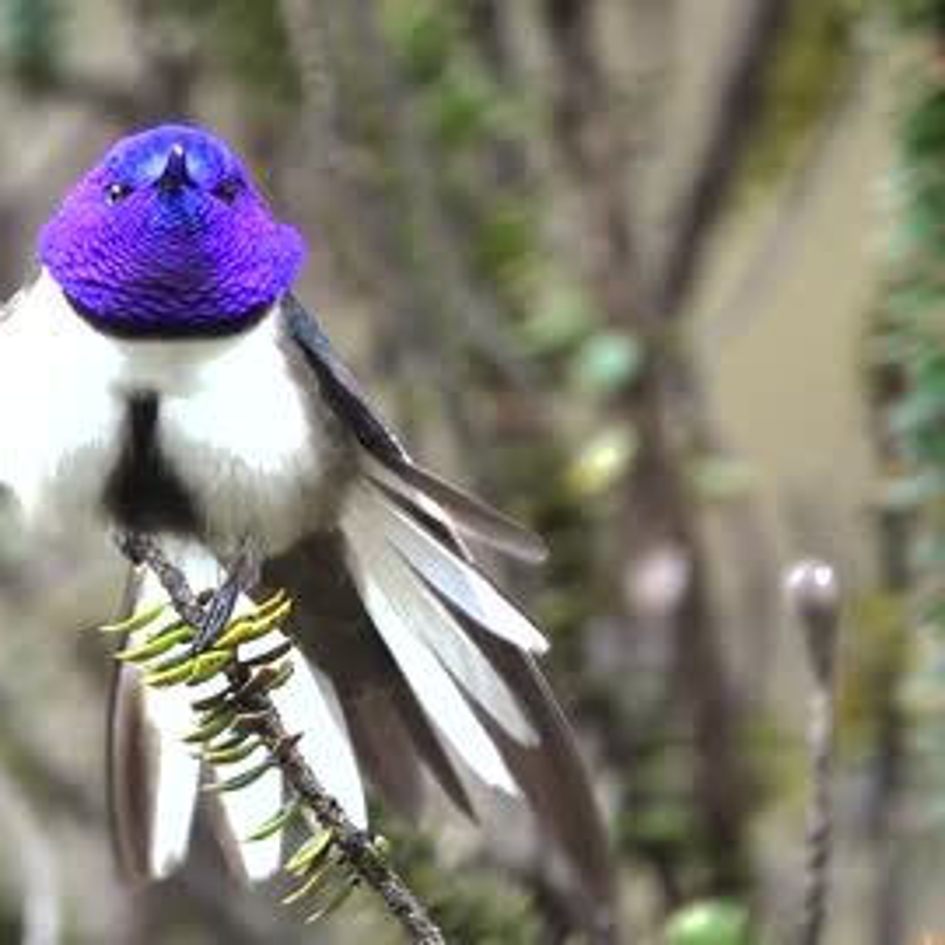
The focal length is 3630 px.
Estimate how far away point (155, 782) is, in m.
0.417
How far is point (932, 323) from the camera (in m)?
0.493
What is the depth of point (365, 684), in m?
0.396
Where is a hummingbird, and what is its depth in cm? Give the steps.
Location: (257, 509)
Opposite edges: (61, 208), (593, 894)
Size in the image = sqrt((593 - 61)^2 + (894 - 208)^2) = 868 px
True size: about 9.4 cm
Depth = focal length * true size / size in the image = 3630 * 9.4 / 868 = 39.3 cm
